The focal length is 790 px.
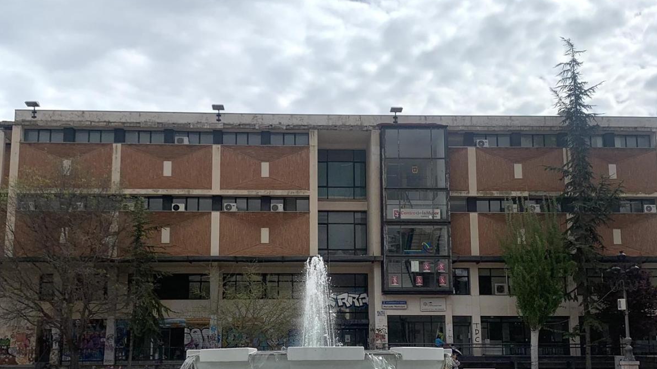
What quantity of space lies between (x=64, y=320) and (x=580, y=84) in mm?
32985

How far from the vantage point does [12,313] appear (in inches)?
1688

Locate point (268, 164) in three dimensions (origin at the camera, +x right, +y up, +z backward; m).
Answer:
(-3.73, 1.23, -49.18)

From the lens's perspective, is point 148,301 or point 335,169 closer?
point 148,301

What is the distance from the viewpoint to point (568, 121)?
4846 cm

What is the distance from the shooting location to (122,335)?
4731 centimetres

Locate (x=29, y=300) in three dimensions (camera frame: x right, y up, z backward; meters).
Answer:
(-15.99, -6.23, -42.21)

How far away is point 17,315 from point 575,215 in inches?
1259

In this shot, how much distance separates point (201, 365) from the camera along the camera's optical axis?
22838 mm

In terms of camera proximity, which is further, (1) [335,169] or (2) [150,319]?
(1) [335,169]

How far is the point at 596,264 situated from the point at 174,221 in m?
25.3

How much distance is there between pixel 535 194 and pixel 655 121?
9.96 m

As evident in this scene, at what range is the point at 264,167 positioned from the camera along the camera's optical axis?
49.2 metres

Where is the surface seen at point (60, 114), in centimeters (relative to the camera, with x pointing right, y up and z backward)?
(-1687, 440, -4970)

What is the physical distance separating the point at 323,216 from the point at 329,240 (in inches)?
64.3

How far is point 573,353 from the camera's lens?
155ft

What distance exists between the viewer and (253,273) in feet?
152

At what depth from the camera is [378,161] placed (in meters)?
49.7

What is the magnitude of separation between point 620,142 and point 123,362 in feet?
113

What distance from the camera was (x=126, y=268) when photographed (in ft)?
146
